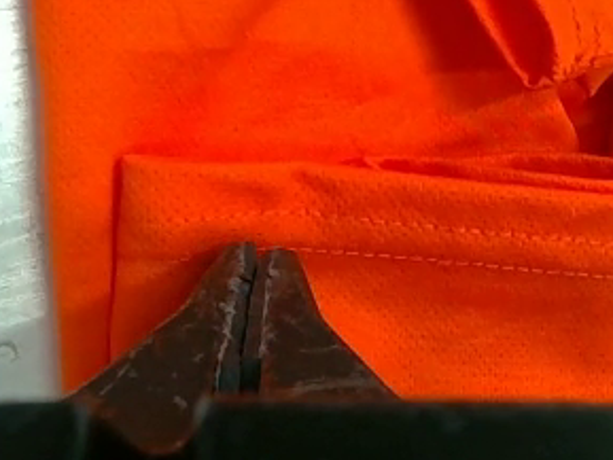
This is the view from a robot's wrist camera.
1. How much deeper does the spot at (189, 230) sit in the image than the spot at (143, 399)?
6.4 cm
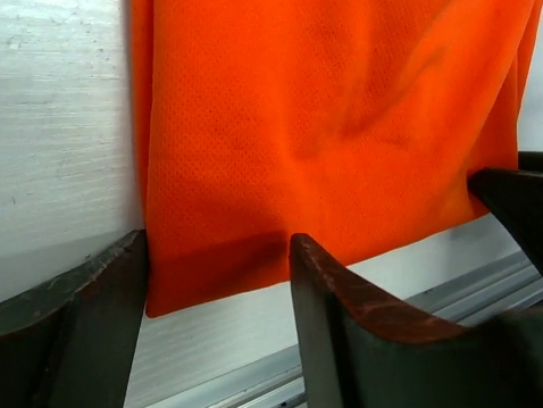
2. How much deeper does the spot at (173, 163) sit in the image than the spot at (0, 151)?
2.1 cm
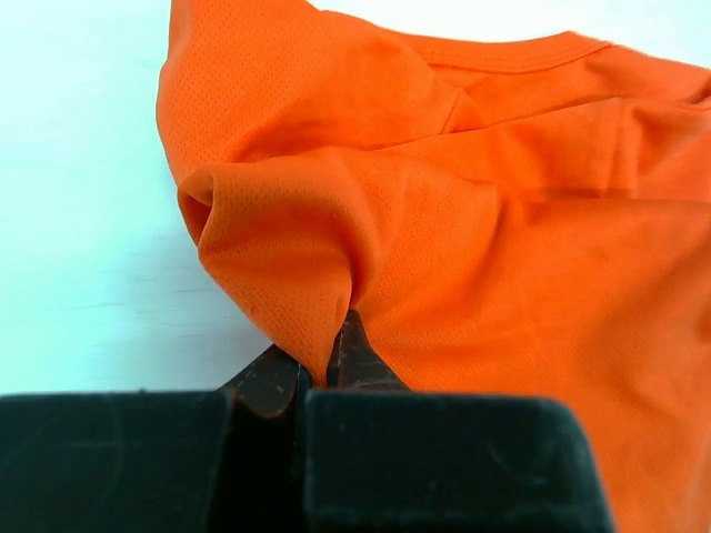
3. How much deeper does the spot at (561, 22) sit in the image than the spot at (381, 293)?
4.1 cm
